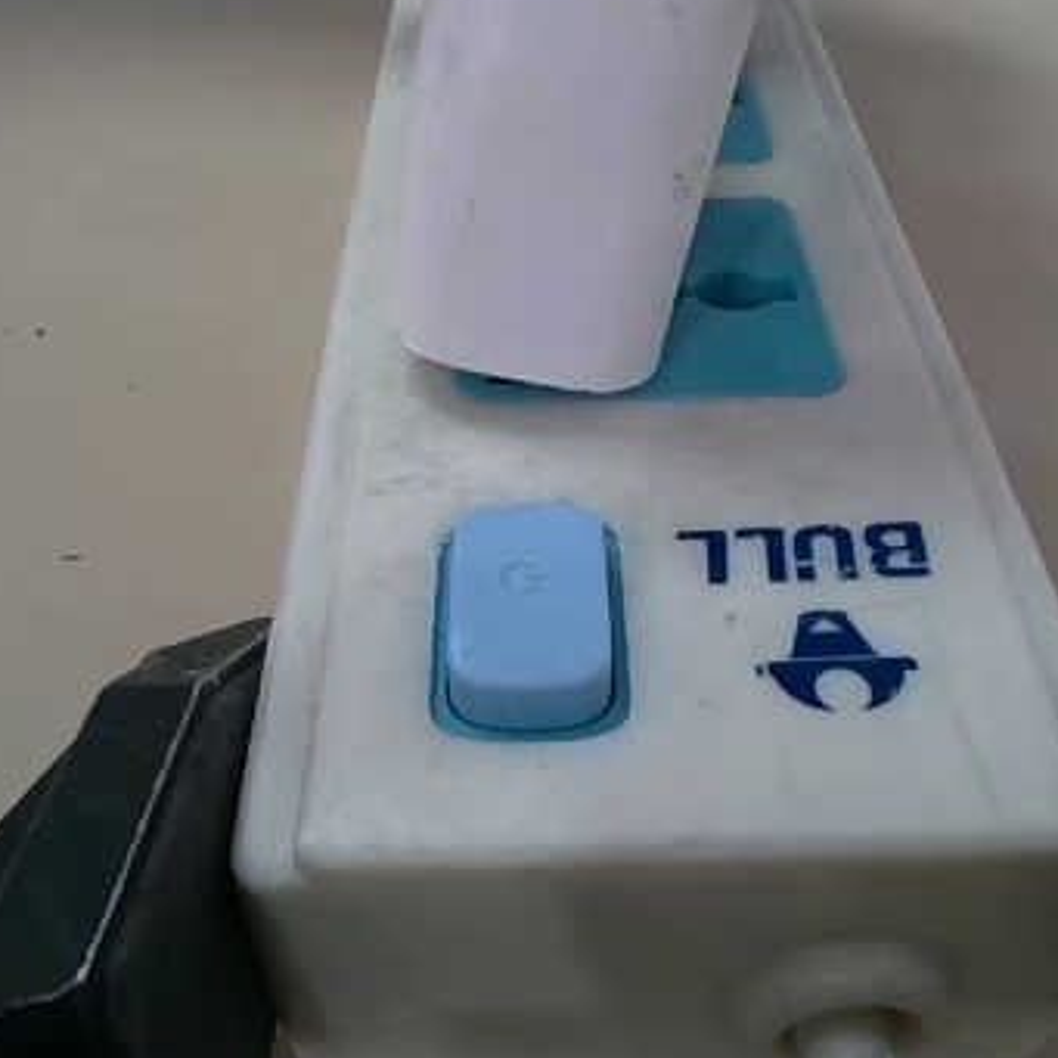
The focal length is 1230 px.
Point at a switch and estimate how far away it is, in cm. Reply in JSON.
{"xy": [522, 612], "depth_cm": 7.8}
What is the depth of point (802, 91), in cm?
14.0
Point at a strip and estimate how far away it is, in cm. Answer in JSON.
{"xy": [684, 643], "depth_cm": 8.0}
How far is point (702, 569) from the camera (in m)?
0.085
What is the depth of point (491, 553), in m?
0.082
